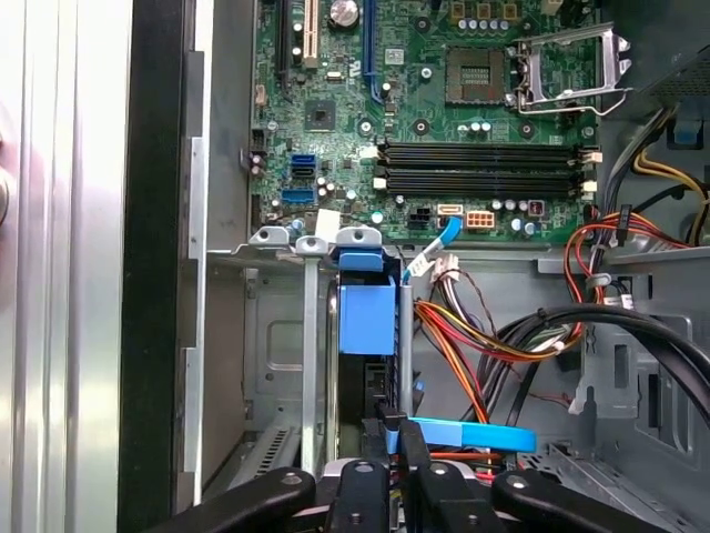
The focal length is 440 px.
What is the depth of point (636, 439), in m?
0.266
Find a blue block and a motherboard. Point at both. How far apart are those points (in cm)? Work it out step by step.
Blue block: at (366, 330), depth ≈ 16.8 cm
Motherboard: at (388, 124), depth ≈ 31.3 cm
Difference across the image ≈ 12.9 cm
Depth difference = 31.3 - 16.8 = 14.5 cm
Straight-line distance = sqrt(difference across the image^2 + depth difference^2) = sqrt(12.9^2 + 14.5^2) = 19.4 cm
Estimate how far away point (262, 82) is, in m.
0.314
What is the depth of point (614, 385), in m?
0.265
